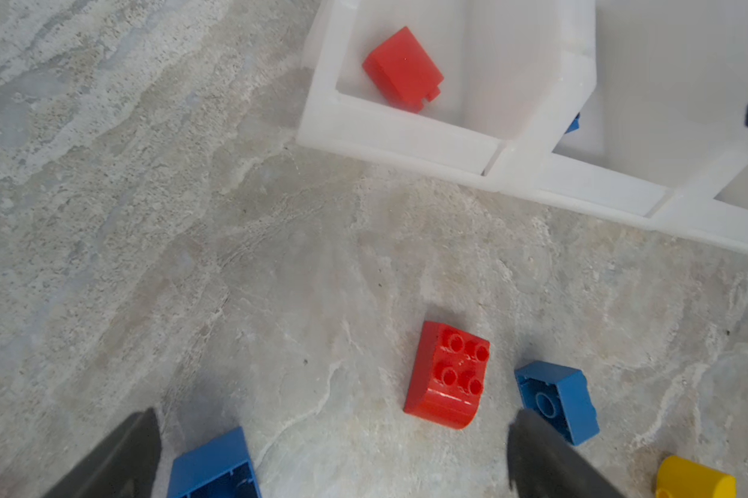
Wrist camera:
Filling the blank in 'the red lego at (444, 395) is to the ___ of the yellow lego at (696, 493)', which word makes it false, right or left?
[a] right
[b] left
[a] right

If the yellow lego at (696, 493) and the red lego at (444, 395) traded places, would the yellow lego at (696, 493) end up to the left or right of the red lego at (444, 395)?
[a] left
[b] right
[a] left

